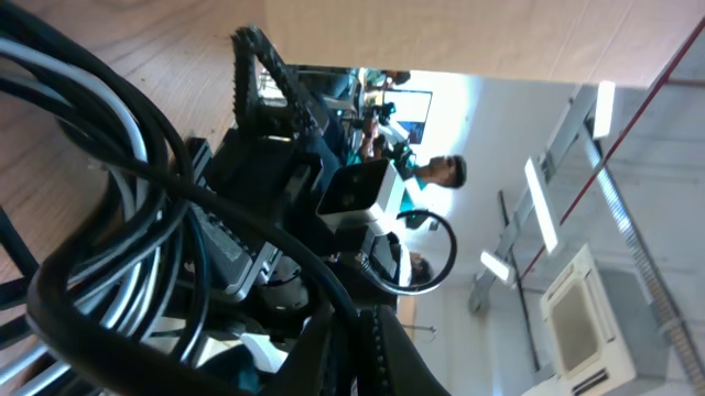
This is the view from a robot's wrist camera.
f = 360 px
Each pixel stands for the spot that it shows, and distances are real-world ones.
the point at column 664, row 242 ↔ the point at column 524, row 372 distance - 2.0 meters
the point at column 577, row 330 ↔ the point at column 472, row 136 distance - 2.3 meters
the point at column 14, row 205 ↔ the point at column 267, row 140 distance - 0.2 meters
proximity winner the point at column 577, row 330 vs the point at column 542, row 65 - the point at column 542, row 65
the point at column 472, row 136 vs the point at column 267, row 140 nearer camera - the point at column 267, row 140
